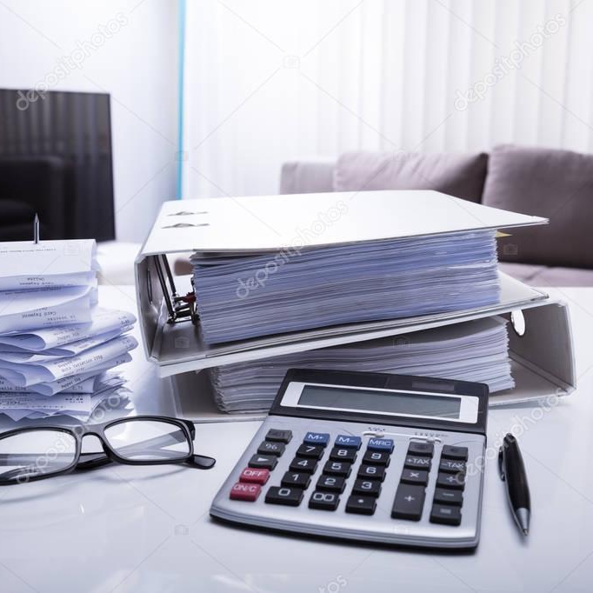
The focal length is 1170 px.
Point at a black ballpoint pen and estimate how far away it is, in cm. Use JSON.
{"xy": [516, 481], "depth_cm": 66.2}
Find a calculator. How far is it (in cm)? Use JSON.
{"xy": [365, 460], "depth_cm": 66.2}
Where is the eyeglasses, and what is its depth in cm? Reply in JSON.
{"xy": [78, 451], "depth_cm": 69.0}
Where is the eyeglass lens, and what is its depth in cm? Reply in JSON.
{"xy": [29, 455], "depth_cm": 70.6}
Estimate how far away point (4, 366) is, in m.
0.784
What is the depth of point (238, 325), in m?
0.785
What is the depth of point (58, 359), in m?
0.787
